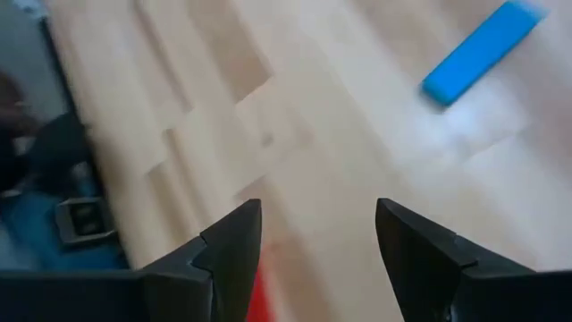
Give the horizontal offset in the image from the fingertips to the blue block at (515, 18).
Right: 5.3 inches.
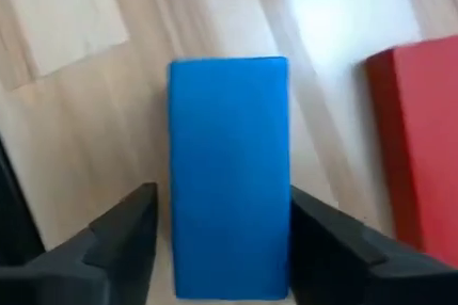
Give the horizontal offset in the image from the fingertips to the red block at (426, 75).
Right: 2.3 inches.
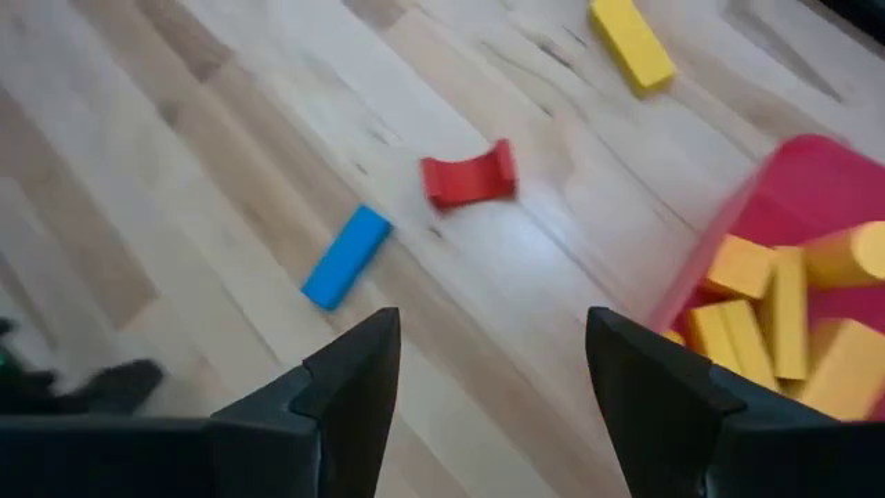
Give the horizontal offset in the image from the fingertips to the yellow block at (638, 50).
Right: 4.7 inches.
